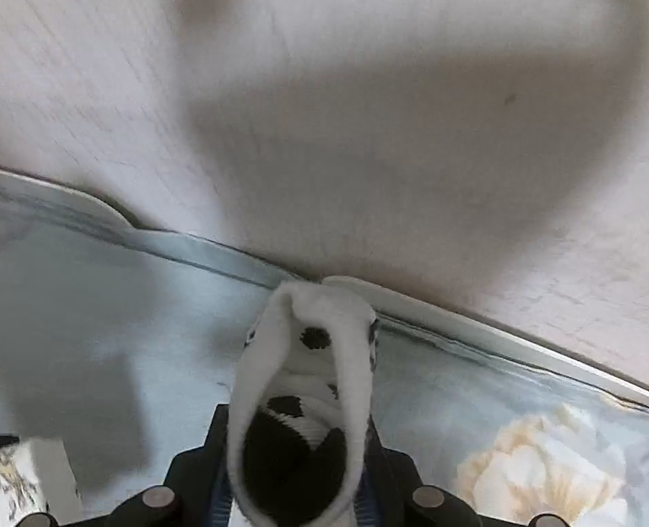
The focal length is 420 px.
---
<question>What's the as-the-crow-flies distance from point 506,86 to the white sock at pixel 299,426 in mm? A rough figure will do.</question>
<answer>91 mm</answer>
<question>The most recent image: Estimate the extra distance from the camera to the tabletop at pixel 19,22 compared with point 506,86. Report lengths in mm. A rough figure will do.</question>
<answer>23 mm</answer>
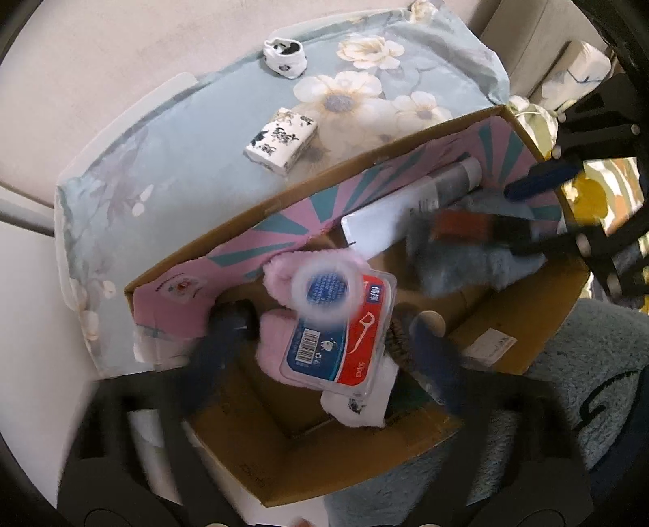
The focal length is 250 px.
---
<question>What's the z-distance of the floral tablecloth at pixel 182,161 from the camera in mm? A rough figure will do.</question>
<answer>252 mm</answer>
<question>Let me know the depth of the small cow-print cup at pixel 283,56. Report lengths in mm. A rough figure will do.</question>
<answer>233 mm</answer>
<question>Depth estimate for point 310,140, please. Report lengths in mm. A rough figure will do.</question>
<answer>239 mm</answer>
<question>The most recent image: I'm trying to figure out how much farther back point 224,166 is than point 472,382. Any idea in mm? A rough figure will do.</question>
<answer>181 mm</answer>
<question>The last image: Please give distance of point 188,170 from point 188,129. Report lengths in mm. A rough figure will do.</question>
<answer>67 mm</answer>
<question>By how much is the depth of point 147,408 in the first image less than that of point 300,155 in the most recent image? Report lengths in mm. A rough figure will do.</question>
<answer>40 mm</answer>
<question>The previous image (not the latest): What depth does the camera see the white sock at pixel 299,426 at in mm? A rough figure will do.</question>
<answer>90 mm</answer>
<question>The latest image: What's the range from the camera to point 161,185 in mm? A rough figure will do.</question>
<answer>251 mm</answer>
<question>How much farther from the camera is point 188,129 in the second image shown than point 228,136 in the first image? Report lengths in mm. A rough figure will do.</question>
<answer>114 mm</answer>
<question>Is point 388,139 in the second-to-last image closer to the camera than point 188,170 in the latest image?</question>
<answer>yes</answer>
